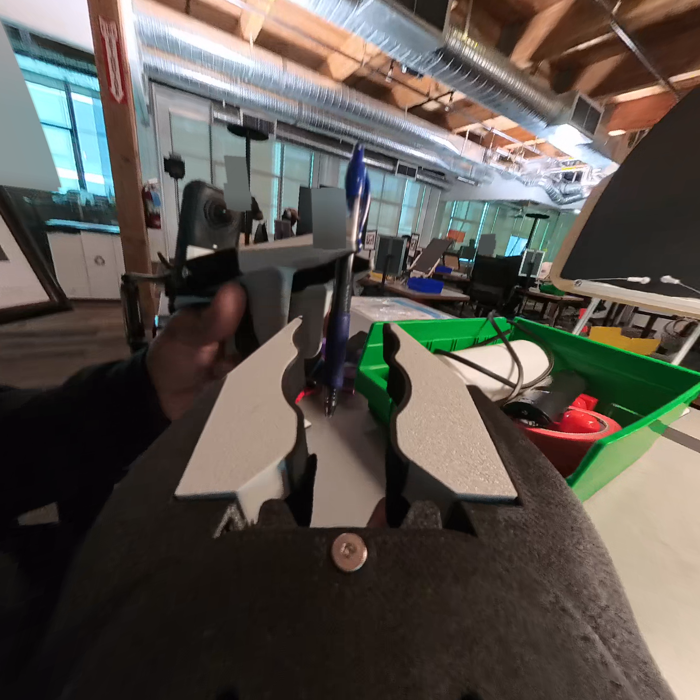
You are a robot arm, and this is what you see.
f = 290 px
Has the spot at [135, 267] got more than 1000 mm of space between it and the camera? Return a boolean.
true
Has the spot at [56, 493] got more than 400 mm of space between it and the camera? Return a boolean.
false
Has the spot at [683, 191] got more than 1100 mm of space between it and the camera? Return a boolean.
false
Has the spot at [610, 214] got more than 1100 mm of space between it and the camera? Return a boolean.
false
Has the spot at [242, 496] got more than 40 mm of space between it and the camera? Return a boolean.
true
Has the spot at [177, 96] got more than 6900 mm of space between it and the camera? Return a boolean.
false
